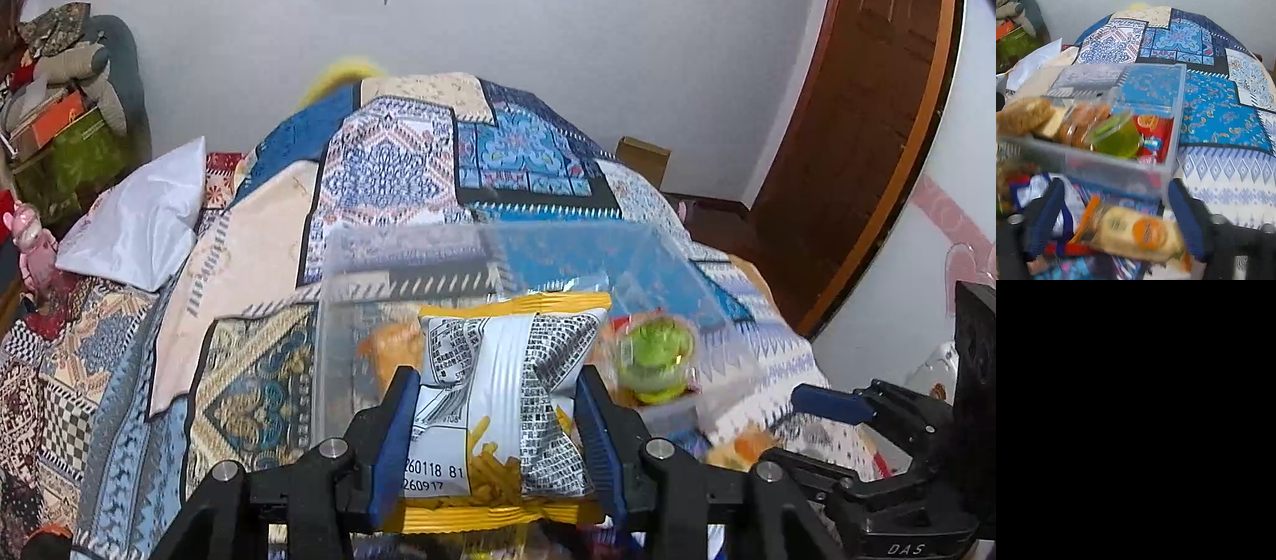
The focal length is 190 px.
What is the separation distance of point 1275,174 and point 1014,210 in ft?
0.966

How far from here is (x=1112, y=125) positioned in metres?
0.174

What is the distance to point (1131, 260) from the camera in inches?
5.91

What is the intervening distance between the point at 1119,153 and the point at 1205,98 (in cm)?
19.9

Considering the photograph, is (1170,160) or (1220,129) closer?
(1170,160)

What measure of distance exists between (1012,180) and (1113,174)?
0.107 m

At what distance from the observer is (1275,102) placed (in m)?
0.337

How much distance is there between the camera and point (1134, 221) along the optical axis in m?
0.141

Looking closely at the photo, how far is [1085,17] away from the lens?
4.117ft

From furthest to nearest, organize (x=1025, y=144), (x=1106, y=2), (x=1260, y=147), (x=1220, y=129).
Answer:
(x=1106, y=2) > (x=1220, y=129) > (x=1260, y=147) > (x=1025, y=144)

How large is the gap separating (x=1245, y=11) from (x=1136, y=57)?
1086 mm

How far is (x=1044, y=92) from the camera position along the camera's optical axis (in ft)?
1.255

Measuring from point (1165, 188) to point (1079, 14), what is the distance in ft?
5.169

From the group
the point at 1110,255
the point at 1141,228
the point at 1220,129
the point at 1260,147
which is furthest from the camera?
the point at 1220,129

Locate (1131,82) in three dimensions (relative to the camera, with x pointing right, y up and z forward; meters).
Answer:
(-0.008, 0.104, 0.332)

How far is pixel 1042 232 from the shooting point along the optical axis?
0.070 meters

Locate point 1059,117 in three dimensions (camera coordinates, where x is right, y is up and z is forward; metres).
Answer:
(-0.104, 0.030, 0.243)

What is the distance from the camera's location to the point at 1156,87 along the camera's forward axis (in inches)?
12.58

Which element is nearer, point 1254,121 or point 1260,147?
point 1260,147

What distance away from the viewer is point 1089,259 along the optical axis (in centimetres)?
15.1

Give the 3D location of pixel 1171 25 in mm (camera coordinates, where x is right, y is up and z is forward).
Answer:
(110, 330, 470)

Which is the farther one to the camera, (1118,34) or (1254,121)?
(1118,34)

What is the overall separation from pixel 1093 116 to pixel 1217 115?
0.182 meters
